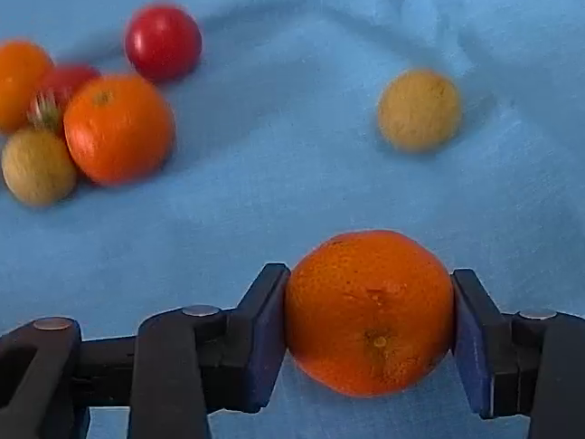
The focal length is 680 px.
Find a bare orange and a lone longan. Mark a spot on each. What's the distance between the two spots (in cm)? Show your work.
Bare orange: pixel (370, 305), depth ≈ 11.8 cm
Lone longan: pixel (419, 110), depth ≈ 20.3 cm
Difference in the image plane ≈ 3.9 cm
Depth difference = 20.3 - 11.8 = 8.5 cm
Straight-line distance = √(difference in the image plane² + depth difference²) = √(3.9² + 8.5²) = 9.4 cm
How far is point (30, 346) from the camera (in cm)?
8.1
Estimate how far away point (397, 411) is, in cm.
15.0
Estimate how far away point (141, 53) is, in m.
0.248
